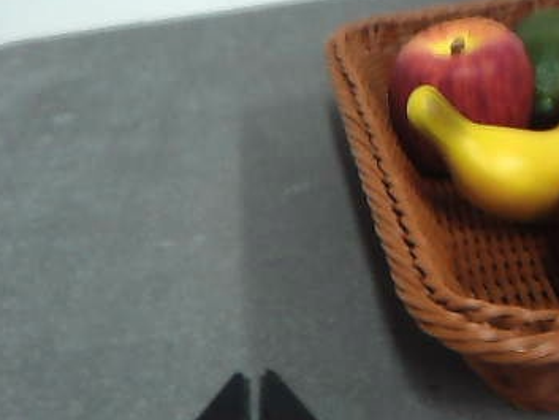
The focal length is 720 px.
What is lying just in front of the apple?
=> It is a yellow banana.
Say how much deeper pixel column 334, row 257 sits than the brown wicker basket at column 482, row 317. Tell me briefly.
=> Close to 0.13 m.
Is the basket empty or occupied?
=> Occupied
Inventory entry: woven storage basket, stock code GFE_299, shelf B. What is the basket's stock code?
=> It is GFE_299
Guess how far the red apple at column 464, row 76 is from the lens. Tell me briefly.
=> It's about 0.33 m away.
Pixel column 491, row 157 from the red apple at column 464, row 76, distance? Tell me briefly.
=> approx 0.05 m
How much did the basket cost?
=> Can't tell from the photo
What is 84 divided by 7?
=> It is 12
